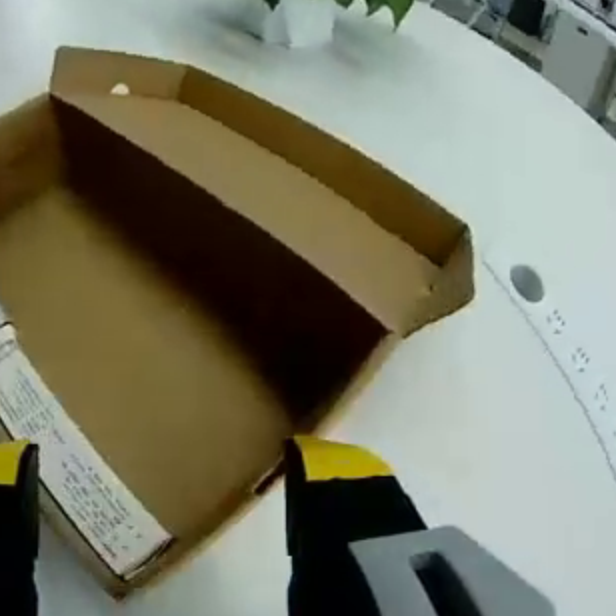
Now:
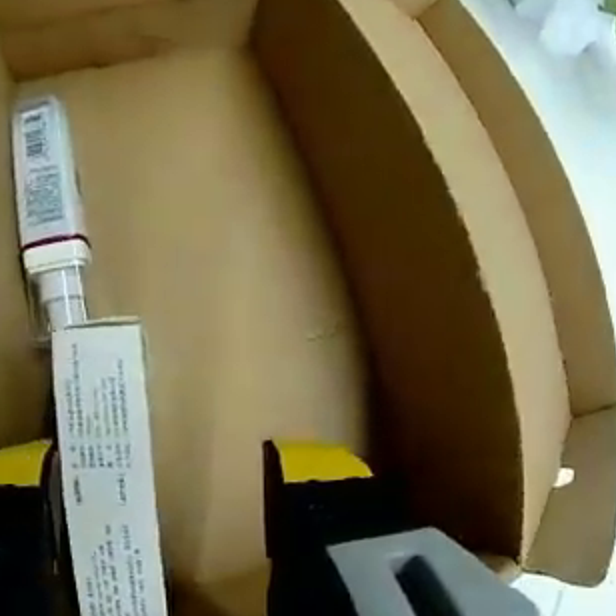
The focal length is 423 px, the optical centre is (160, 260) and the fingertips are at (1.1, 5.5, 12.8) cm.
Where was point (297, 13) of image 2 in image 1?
[89, 140]
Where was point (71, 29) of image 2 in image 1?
out of view
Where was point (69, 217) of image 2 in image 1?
out of view
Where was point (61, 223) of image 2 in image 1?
out of view
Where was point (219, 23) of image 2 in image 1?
[44, 167]
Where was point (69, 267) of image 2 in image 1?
[8, 341]
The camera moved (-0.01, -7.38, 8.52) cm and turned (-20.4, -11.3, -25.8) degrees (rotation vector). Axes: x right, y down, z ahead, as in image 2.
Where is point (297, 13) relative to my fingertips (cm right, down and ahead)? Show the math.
In image 1: (89, 140)
Lens distortion: too large to triangulate
Depth ≈ 16.9 cm
Right of the camera ≈ 6.5 cm
Down from the camera ≈ -11.8 cm
Offset = (right, down, depth) - fingertips = (6.5, -11.8, 16.9) - (1.1, 5.5, 12.8) = (5.4, -17.3, 4.1) cm
Between the fingers? no
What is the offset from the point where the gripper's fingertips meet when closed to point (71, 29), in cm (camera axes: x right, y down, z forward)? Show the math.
In image 1: out of view, so can't triangulate
Depth ≈ 19.6 cm
Right of the camera ≈ -4.7 cm
Down from the camera ≈ -12.3 cm
Offset = (right, down, depth) - fingertips = (-4.7, -12.3, 19.6) - (1.1, 5.5, 12.8) = (-5.8, -17.8, 6.8) cm
Between the fingers? no
